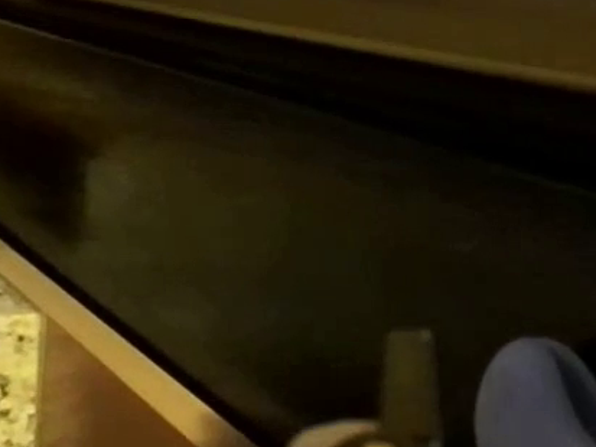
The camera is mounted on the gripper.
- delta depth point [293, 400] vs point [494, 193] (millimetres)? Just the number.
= 82
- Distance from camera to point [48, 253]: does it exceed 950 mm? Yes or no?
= No
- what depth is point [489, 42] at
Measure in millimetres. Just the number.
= 264
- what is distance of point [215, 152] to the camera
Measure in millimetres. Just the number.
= 411
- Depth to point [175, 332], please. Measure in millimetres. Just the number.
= 437
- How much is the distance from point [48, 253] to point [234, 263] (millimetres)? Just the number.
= 221
